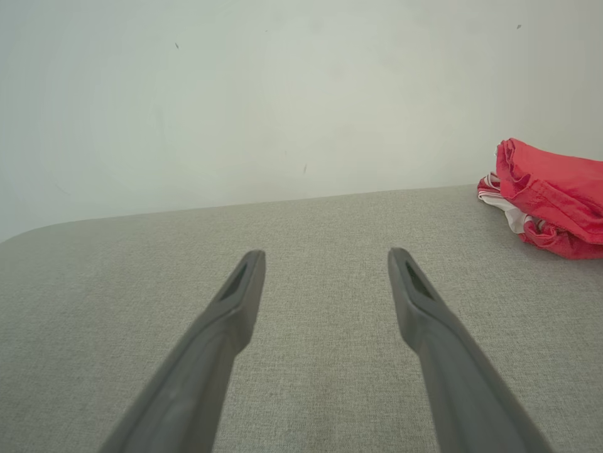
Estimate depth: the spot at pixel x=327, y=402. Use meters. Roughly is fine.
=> 0.19
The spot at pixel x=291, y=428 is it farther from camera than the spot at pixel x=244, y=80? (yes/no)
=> No
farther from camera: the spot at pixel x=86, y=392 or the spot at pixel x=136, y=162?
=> spot at pixel x=136, y=162
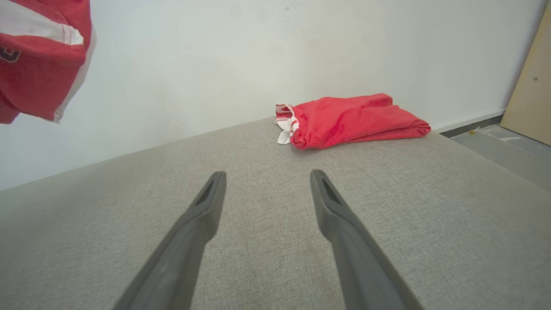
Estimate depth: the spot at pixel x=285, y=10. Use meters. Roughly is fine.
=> 0.51
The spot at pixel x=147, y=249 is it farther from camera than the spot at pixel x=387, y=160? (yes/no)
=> No
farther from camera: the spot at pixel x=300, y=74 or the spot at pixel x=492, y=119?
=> spot at pixel x=492, y=119
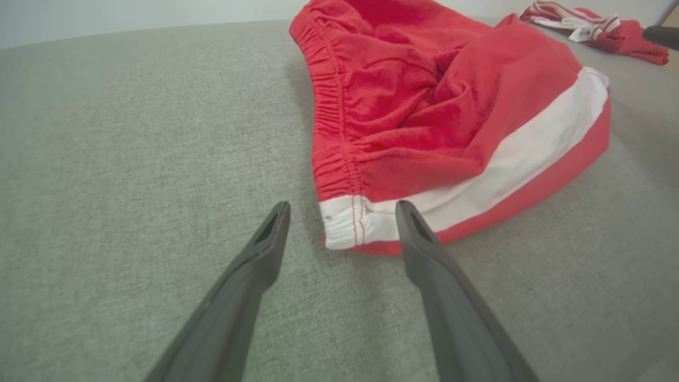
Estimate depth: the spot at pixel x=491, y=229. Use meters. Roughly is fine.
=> 0.15
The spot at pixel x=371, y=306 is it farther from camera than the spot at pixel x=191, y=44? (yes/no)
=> No
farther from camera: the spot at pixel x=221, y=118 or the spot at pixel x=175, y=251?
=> spot at pixel x=221, y=118
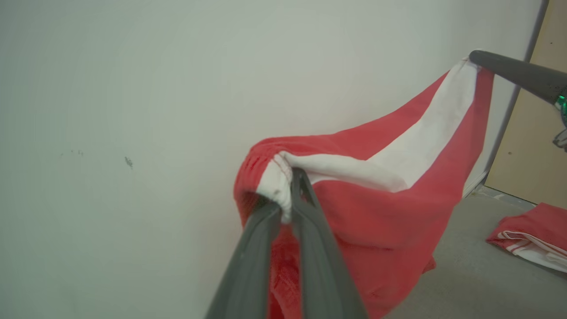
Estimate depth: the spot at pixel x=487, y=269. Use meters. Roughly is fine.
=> 0.38
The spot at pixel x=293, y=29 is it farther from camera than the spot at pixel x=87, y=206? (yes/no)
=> Yes
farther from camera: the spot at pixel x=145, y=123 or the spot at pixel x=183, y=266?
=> spot at pixel x=183, y=266
